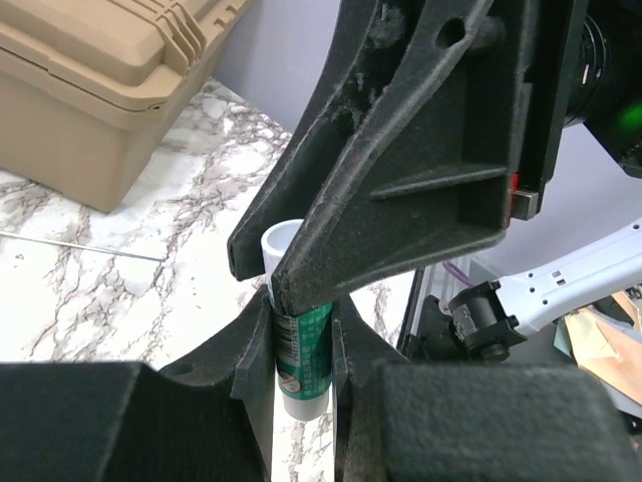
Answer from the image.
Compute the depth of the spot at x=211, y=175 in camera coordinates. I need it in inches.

22.4 in

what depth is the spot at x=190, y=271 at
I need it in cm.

46.3 cm

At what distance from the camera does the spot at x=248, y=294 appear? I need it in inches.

19.0 in

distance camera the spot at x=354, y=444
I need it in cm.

3.0 cm

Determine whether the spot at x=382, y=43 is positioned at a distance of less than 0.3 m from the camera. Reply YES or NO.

YES

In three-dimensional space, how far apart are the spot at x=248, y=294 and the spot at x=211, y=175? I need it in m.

0.196 m

